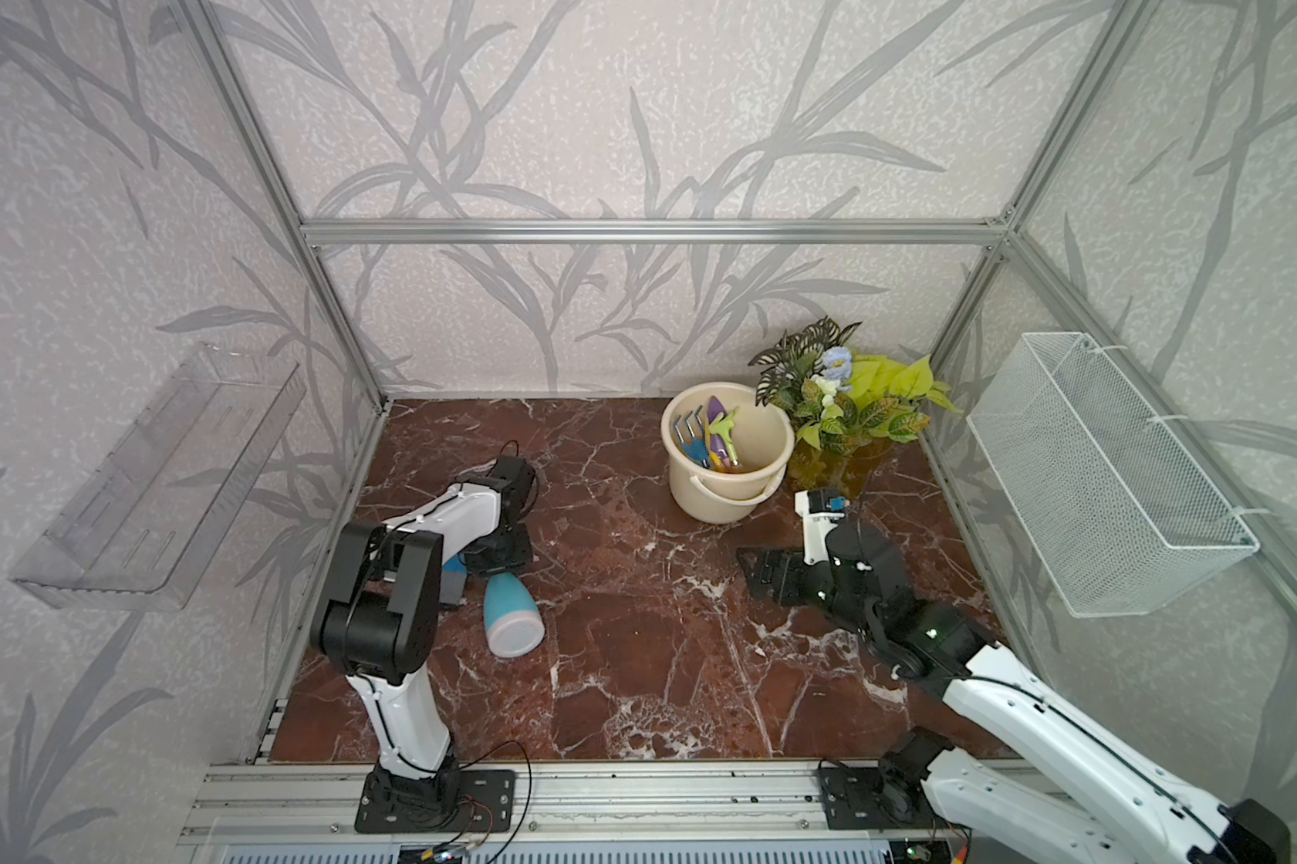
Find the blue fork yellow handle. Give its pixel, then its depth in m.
(694, 447), 1.007 m
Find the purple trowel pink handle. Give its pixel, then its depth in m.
(715, 409), 1.014 m
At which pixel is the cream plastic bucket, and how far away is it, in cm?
(728, 446), 101.2 cm
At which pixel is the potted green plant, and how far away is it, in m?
(841, 403), 0.916 m
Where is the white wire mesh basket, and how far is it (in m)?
(1124, 525), 0.621 m
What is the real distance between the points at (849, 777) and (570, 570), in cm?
50.3
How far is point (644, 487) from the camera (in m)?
1.075
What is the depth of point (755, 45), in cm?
78.0
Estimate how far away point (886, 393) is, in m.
0.968
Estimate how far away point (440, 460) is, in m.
1.127
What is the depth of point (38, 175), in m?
0.556
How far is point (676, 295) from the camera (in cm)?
109.2
